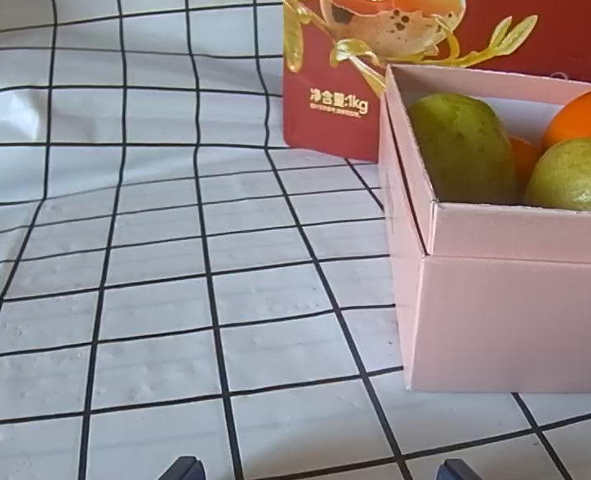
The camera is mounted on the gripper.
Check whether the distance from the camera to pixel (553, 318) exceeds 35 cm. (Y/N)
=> N
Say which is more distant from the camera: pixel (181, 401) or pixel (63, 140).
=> Pixel (63, 140) is further away.
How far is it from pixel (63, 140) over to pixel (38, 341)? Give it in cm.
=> It's about 16.2 cm.
